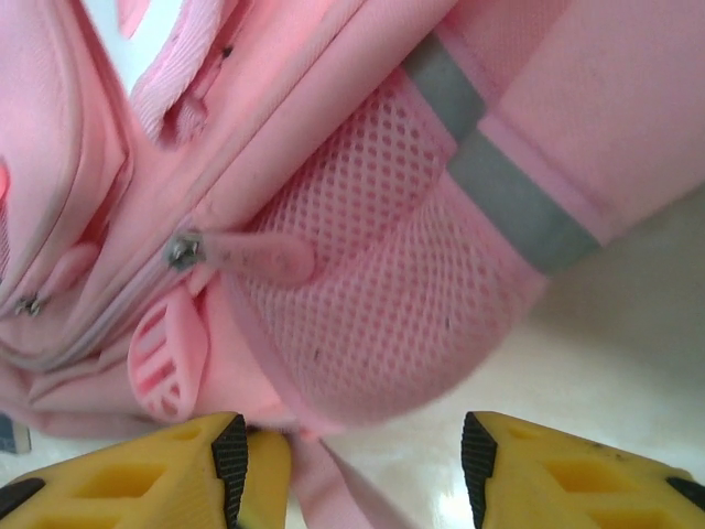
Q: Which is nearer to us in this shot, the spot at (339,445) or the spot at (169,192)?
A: The spot at (169,192)
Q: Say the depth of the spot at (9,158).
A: 15.5 cm
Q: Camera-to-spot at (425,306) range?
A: 9.4 cm
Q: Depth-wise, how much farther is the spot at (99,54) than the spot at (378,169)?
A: 3.5 cm
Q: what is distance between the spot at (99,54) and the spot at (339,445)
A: 15.4 cm
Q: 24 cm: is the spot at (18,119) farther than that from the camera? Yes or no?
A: No
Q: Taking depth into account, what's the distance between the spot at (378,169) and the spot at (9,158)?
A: 14.3 cm
